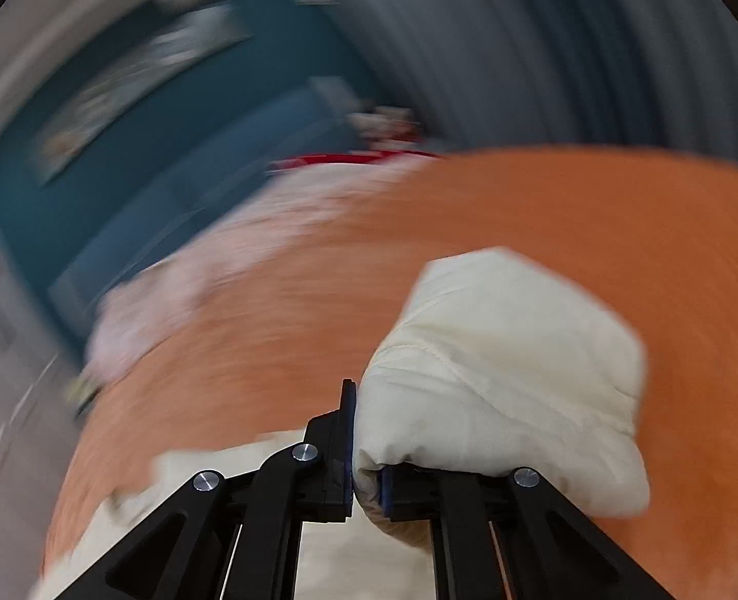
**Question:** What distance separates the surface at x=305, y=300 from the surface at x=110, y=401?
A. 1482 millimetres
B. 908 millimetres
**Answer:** B. 908 millimetres

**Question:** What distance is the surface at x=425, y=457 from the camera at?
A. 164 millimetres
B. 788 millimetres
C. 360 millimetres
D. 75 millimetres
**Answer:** D. 75 millimetres

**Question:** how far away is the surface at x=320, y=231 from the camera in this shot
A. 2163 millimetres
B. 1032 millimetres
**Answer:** B. 1032 millimetres

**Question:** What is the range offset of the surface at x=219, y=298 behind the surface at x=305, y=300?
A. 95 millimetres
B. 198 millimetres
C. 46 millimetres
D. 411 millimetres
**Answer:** D. 411 millimetres

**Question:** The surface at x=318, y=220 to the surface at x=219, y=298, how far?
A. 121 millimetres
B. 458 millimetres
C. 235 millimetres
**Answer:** B. 458 millimetres

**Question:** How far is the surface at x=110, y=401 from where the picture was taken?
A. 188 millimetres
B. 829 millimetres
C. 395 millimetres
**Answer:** B. 829 millimetres

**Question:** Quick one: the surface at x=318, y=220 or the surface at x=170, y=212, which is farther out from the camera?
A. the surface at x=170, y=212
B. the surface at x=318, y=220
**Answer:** A. the surface at x=170, y=212

